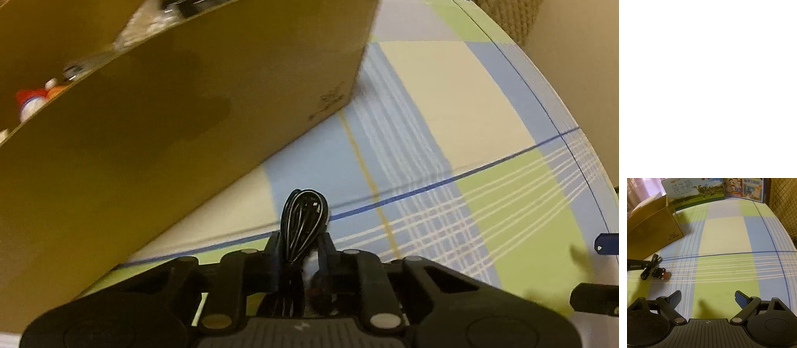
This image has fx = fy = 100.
Checking: how far is the table located at (x=725, y=233) from my camera right now in inches? Leave out the unit.
=> 11.7
Depth to pixel (x=730, y=277), please. (in inches) Leave out the unit.
=> 8.7
How far off is pixel (x=649, y=286) from whoever took this picture in inches? Leave out the unit.
=> 9.6
